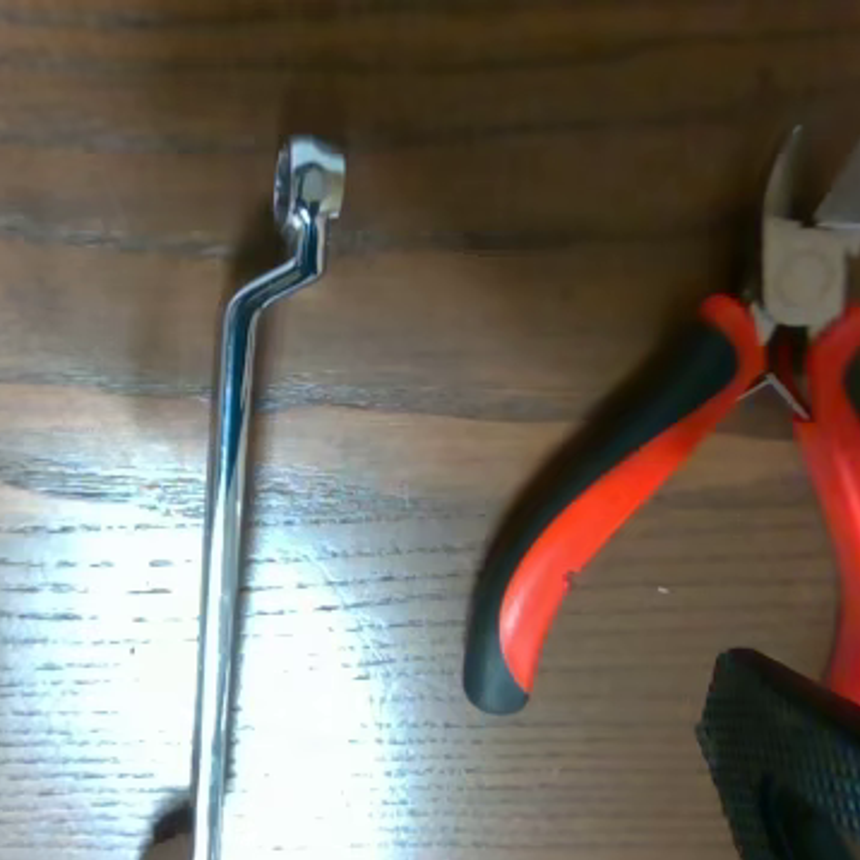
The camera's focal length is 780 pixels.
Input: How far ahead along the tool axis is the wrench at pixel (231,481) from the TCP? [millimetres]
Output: 52
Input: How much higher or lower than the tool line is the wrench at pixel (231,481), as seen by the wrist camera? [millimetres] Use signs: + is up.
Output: 4
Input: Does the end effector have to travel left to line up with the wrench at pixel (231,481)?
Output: yes
